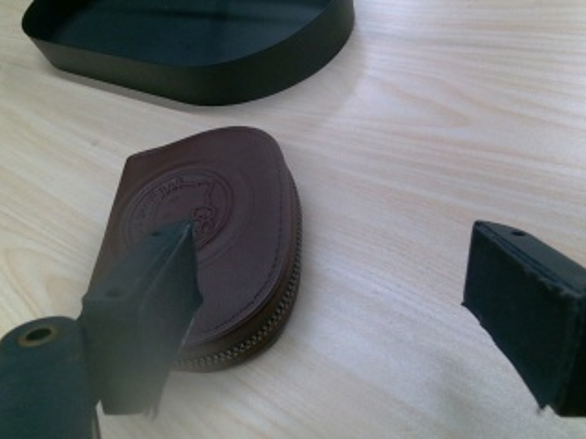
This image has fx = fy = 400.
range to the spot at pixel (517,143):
18 centimetres
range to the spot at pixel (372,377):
14 centimetres
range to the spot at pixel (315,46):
23 centimetres
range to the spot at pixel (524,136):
18 centimetres
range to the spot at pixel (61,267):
20 centimetres
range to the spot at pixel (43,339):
6 centimetres
